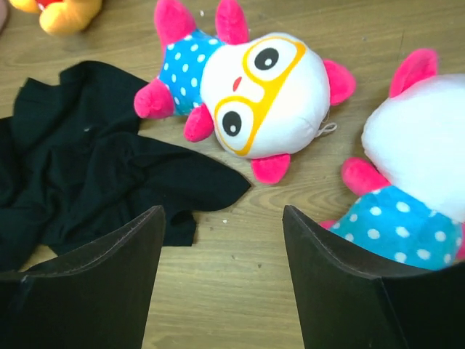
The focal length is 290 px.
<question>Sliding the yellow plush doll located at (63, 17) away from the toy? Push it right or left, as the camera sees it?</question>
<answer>left</answer>
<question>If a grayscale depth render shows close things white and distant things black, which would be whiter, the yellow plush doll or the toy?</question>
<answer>the toy</answer>
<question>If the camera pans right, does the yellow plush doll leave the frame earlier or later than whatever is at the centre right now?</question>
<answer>earlier</answer>
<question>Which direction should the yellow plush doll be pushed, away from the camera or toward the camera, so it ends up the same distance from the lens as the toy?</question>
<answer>toward the camera</answer>
